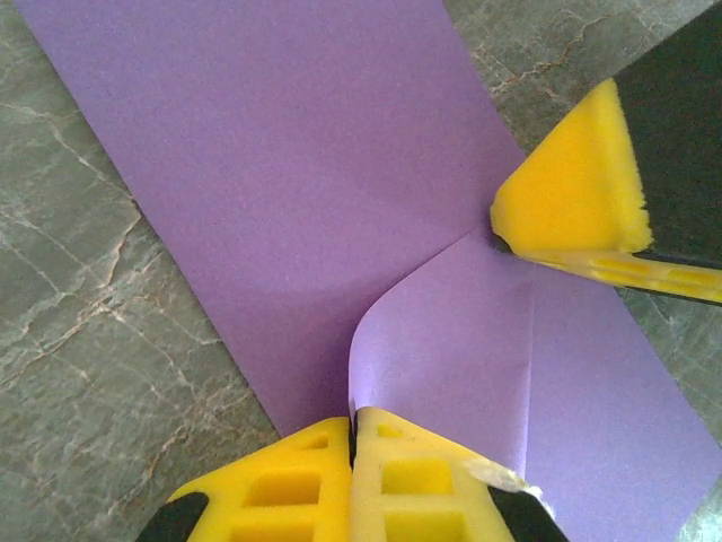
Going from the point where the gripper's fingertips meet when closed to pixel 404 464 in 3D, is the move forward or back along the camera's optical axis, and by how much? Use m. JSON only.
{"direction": "back", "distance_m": 0.023}

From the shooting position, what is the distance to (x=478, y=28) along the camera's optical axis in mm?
130

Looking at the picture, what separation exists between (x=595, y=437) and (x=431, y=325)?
5.3 cm

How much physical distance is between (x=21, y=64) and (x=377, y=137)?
79mm

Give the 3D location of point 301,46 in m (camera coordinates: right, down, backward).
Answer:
(-0.014, -0.057, -0.112)

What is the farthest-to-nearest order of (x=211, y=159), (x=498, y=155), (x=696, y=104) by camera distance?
(x=498, y=155) > (x=211, y=159) > (x=696, y=104)

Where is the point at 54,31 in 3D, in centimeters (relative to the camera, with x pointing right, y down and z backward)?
(-6.6, -5.3, -9.7)

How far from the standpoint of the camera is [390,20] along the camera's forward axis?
4.79 inches

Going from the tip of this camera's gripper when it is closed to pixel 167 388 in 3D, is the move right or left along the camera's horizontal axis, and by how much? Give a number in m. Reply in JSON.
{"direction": "left", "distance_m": 0.039}

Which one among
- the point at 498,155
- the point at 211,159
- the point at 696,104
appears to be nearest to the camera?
the point at 696,104

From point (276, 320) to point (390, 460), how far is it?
0.040 m

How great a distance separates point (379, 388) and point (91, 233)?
2.71 inches

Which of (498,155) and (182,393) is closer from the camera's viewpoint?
(182,393)

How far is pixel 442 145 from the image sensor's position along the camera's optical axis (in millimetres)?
118

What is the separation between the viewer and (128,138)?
9.6cm

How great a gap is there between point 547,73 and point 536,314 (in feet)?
0.245

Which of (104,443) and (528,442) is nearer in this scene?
(104,443)

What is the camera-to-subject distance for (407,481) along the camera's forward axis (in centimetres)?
7.2

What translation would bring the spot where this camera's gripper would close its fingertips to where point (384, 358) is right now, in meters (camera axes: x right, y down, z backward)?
(0.005, -0.015, -0.007)

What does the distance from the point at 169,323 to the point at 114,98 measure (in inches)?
2.02

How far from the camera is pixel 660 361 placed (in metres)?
0.123

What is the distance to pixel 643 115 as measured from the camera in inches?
3.16

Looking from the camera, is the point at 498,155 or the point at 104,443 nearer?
the point at 104,443

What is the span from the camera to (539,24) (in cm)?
13.7

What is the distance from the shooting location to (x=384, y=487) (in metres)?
0.067

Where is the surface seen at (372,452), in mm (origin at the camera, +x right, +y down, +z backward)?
(3, 30, -73)

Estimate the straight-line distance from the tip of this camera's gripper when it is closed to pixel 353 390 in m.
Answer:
0.010
